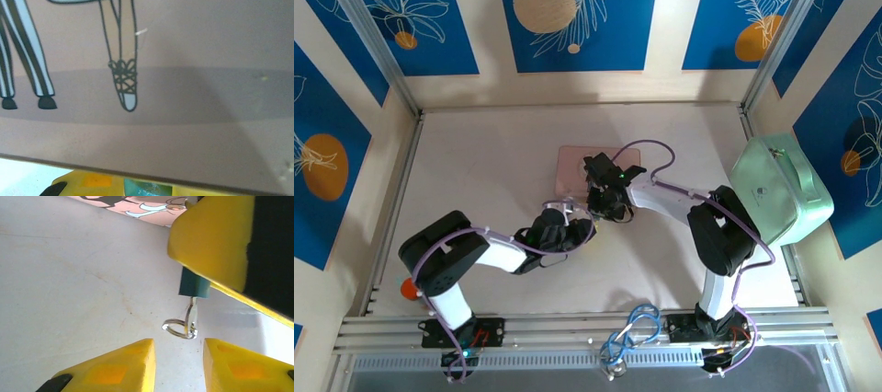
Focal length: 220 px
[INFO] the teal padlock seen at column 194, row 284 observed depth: 0.081 m
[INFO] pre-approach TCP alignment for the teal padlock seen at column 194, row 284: 0.006 m right, 0.031 m up
